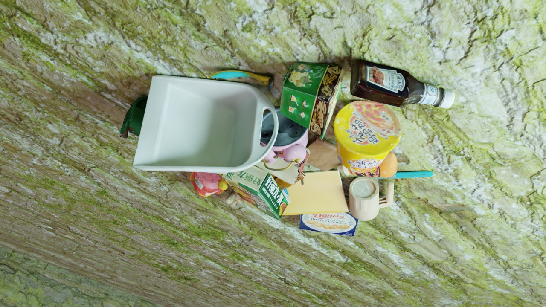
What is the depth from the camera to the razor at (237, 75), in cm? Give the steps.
Edges: (212, 74), (271, 87)
Actual span across the view ~ 12.8 cm
Span in the image = sqrt((271 - 212)**2 + (87 - 74)**2) = 60 px
Focal length ~ 390 px
Depth = focal length * actual span / span in the image = 390 * 12.8 / 60 = 83.2 cm
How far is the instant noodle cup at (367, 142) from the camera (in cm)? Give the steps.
Edges: (367, 100), (367, 175)
Actual span across the view ~ 16.4 cm
Span in the image = 175 - 100 = 75 px
Depth = focal length * actual span / span in the image = 390 * 16.4 / 75 = 85.3 cm
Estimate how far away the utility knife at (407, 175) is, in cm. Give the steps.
Edges: (375, 177), (432, 175)
Actual span across the view ~ 15.0 cm
Span in the image = sqrt((432 - 375)**2 + (177 - 175)**2) = 57 px
Depth = focal length * actual span / span in the image = 390 * 15.0 / 57 = 102.6 cm
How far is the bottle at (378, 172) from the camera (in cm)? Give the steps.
Edges: (338, 170), (396, 156)
Actual span across the view ~ 14.9 cm
Span in the image = sqrt((396 - 338)**2 + (170 - 156)**2) = 60 px
Depth = focal length * actual span / span in the image = 390 * 14.9 / 60 = 96.8 cm
